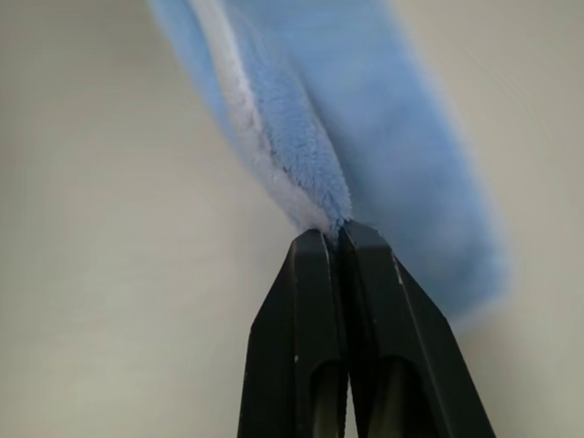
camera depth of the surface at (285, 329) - 7 cm
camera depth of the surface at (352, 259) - 8 cm
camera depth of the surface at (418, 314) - 7 cm
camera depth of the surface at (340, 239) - 9 cm
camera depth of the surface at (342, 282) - 8 cm
